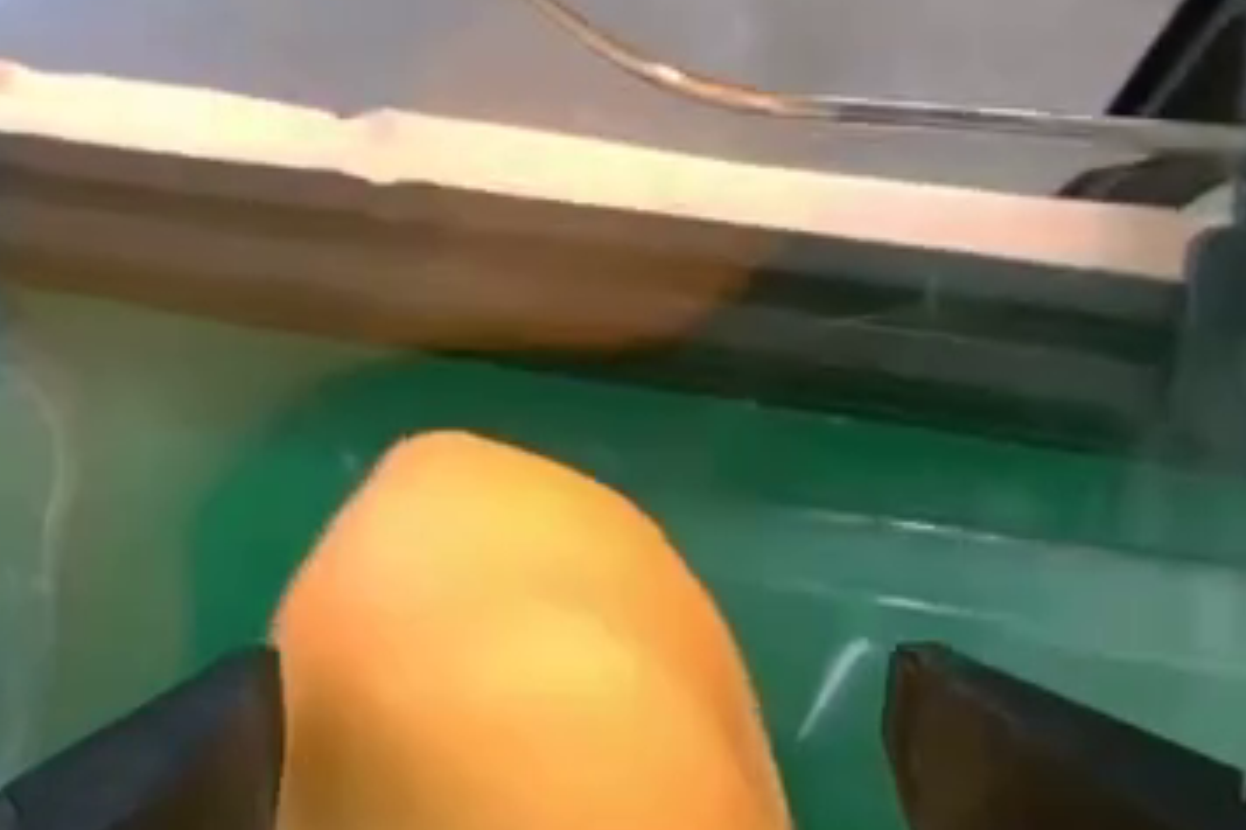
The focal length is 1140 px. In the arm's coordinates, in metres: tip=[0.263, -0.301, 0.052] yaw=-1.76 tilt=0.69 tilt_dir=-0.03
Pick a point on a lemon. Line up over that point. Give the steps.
Lemon: pixel (530, 782)
Spot straight below the gripper: (604, 692)
Error right in the image ≈ -0.008 m
Error up in the image ≈ -0.009 m
Image right, in the arm's axes = (cos(yaw), sin(yaw)) = (cos(-1.76), sin(-1.76)) = (-0.188, -0.982)
Image up, in the arm's axes = (-sin(yaw), cos(yaw)) = (0.982, -0.188)
Move = error right × image right + error up × image up = -0.008 × (-0.188, -0.982) + (-0.009) × (0.982, -0.188) = (-0.007, 0.010) m
Goal = tip + move = (0.263, -0.301) + (-0.007, 0.010) = (0.256, -0.291) m
Distance to move = √((-0.007)² + 0.010²) = 0.012 m
Already lined up (within 0.02 m)? 0.012 < 0.02, so yes
